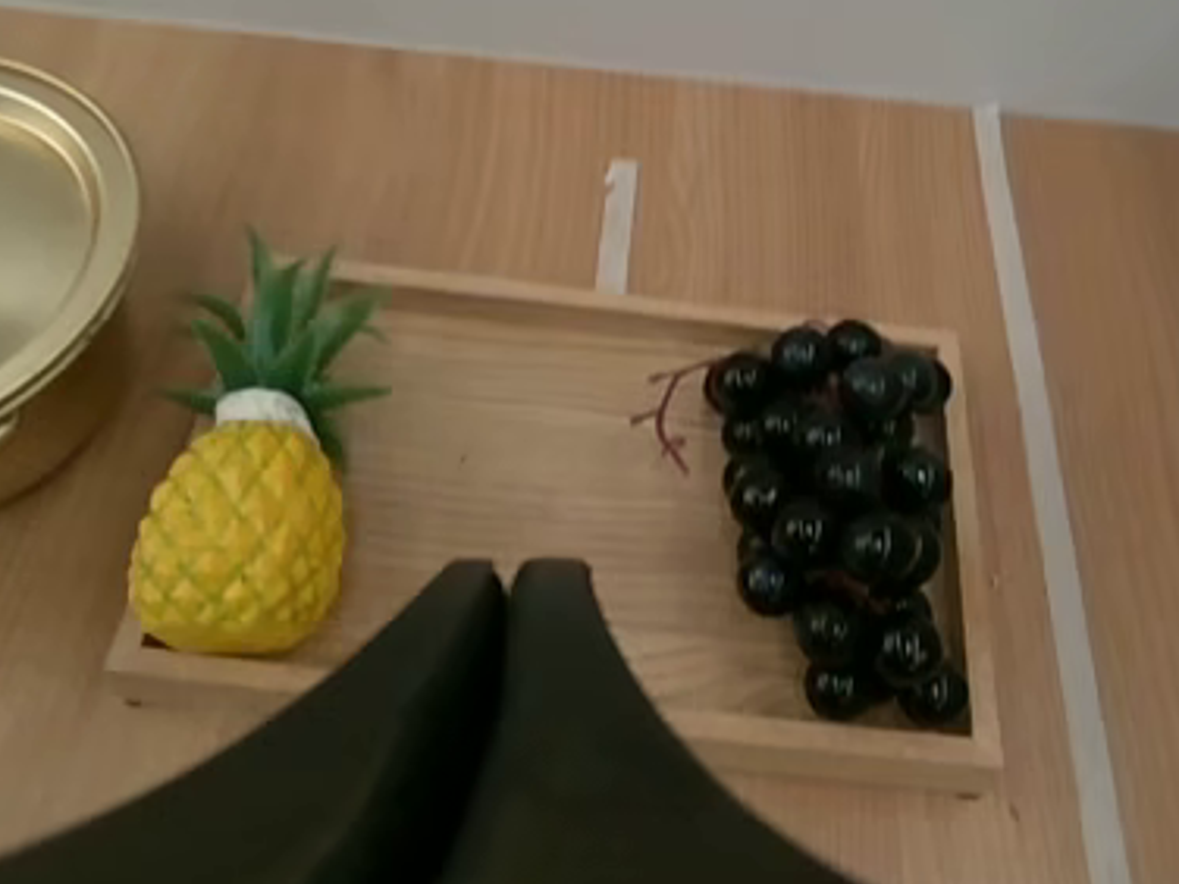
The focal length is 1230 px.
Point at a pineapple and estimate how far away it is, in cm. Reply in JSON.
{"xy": [236, 565], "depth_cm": 33.0}
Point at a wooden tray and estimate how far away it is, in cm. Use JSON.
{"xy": [500, 456], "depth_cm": 42.1}
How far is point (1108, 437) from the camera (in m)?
0.455
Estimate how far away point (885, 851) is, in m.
0.357
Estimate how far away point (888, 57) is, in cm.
54.9
